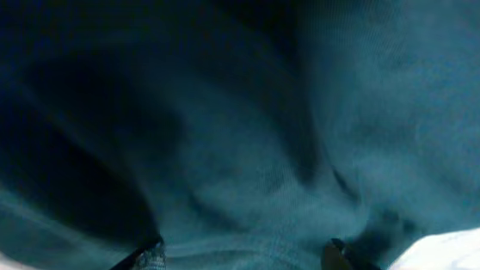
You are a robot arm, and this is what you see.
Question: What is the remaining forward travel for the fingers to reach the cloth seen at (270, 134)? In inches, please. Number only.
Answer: 2

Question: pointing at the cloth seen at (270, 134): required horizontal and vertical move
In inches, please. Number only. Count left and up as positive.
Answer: [0, 1]

